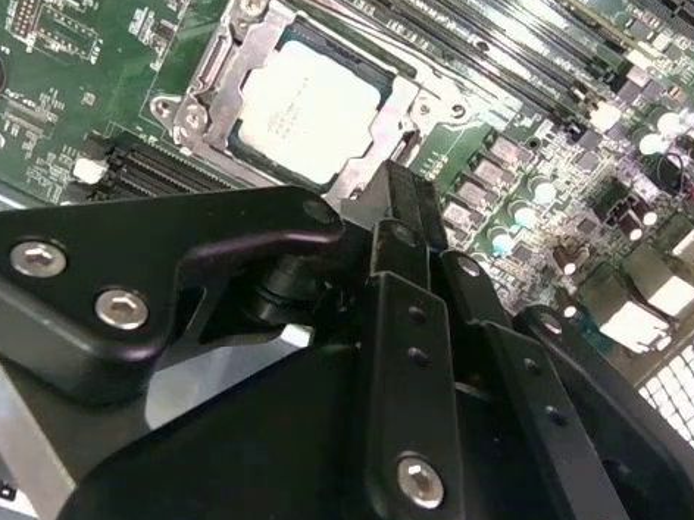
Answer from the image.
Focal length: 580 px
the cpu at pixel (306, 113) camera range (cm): 20.9
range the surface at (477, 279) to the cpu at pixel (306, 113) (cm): 11.3
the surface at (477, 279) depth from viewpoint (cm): 12.1
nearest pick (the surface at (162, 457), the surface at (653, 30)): surface at (162, 457)
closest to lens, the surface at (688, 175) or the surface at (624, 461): surface at (624, 461)
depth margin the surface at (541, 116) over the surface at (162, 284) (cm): 13.6
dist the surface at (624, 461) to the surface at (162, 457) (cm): 7.5
